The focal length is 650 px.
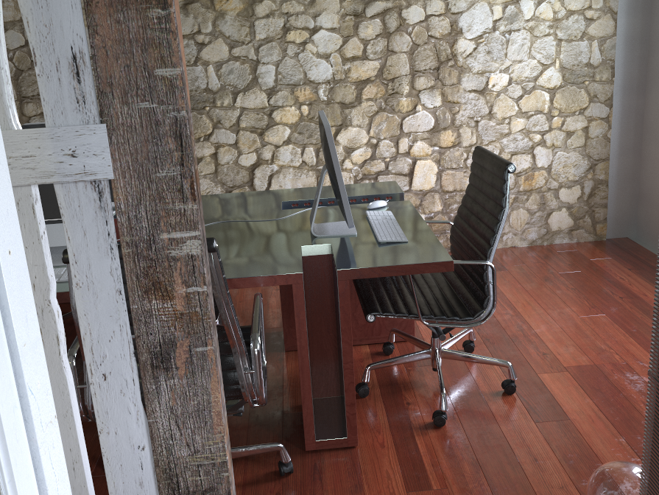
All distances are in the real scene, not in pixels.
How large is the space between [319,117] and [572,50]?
2339mm

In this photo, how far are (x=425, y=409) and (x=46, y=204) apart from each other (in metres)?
1.74

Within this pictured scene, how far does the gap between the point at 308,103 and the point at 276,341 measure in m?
1.62

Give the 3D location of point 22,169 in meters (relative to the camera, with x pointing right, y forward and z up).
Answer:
(-0.65, 1.38, 0.17)

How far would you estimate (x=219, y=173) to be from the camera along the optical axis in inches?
170

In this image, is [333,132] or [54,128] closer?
[54,128]

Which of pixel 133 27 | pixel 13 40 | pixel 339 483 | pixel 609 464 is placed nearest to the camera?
pixel 133 27

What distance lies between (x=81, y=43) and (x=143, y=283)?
1.75 feet

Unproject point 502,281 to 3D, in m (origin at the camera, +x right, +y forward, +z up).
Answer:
(1.06, 4.03, -0.21)

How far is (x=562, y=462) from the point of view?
2.40m

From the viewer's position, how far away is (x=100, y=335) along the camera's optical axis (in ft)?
4.98

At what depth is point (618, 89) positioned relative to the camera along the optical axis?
432 cm

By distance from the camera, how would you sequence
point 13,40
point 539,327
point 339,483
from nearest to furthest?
point 339,483 → point 539,327 → point 13,40

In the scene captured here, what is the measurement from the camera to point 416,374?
305 cm

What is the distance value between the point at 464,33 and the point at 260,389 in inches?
116

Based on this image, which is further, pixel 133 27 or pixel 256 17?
pixel 256 17

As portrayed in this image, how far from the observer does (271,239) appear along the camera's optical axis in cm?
270

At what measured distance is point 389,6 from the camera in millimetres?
4037

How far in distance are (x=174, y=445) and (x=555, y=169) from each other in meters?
3.57

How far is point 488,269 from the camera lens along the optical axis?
2565 millimetres

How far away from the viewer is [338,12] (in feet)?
13.2

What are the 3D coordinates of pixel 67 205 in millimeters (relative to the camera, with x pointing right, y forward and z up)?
(-570, 1417, 92)

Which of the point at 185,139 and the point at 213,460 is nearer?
the point at 185,139
